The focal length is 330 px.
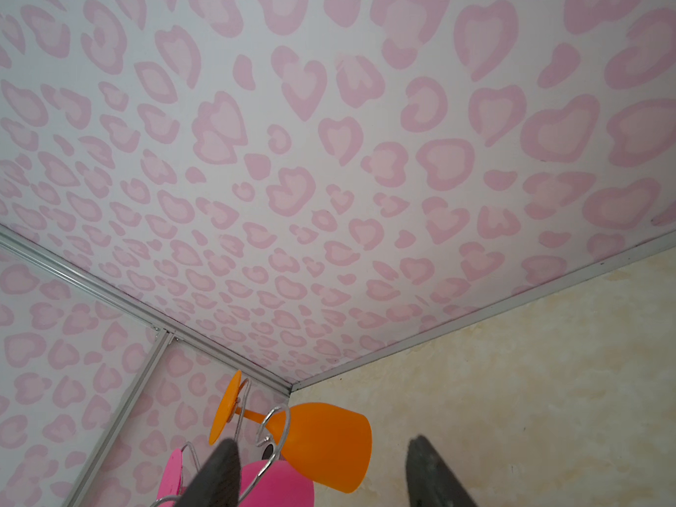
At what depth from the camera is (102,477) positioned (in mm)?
682

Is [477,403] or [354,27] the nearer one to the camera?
[354,27]

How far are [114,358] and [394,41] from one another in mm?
880

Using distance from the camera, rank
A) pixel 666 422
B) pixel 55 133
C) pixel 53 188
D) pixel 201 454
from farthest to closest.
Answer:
pixel 201 454, pixel 53 188, pixel 55 133, pixel 666 422

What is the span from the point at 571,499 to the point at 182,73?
0.65 meters

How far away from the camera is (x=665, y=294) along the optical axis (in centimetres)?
39.2

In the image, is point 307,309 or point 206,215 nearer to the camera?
point 206,215

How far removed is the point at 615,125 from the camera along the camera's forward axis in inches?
14.67

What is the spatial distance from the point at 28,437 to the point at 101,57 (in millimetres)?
718

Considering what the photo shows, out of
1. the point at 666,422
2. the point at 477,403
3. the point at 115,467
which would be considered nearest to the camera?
the point at 666,422

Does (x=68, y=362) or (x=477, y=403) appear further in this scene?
(x=68, y=362)

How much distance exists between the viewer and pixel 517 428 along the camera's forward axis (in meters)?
0.43

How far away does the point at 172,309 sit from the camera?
2.796ft

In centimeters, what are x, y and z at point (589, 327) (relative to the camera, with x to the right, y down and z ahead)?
(31.5, 8.8, 43.3)

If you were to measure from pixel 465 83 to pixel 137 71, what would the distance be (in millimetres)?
419

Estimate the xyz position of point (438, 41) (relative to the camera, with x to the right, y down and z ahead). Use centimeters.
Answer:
(10.1, -20.2, 35.4)

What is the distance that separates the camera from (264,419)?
14.27 inches

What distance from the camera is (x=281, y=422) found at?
0.37 meters

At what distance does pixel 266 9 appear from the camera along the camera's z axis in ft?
1.20

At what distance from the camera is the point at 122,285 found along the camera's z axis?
2.684 feet

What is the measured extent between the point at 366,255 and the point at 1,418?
80.4cm

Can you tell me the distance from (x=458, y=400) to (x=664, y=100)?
415mm

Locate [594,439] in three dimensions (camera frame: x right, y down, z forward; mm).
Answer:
(276, 189, 366)
